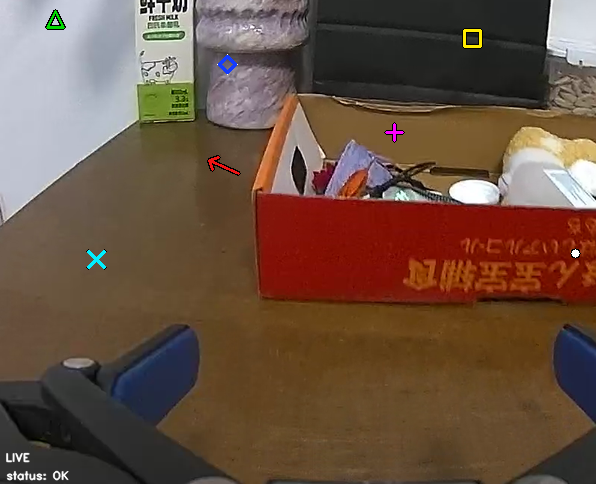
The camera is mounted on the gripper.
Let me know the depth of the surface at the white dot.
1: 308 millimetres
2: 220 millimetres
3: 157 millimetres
1
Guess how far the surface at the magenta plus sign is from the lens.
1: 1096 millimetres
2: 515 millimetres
2
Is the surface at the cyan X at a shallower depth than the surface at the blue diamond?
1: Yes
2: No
1
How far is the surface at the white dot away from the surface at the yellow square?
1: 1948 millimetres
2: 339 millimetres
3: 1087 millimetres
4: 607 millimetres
2
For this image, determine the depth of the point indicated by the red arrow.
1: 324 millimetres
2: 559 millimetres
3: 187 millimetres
2
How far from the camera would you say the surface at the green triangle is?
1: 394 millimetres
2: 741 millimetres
2
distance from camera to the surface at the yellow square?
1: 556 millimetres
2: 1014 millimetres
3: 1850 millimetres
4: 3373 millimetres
1
